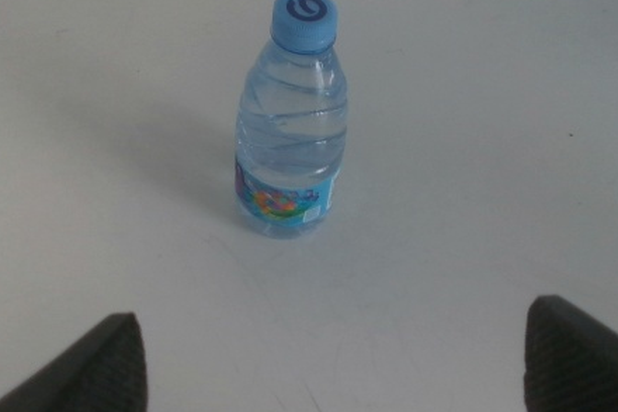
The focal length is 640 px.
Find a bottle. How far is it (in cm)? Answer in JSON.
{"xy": [291, 114], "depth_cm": 32.1}
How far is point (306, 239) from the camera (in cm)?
40.6
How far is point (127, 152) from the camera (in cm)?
43.6
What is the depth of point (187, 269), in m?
0.383
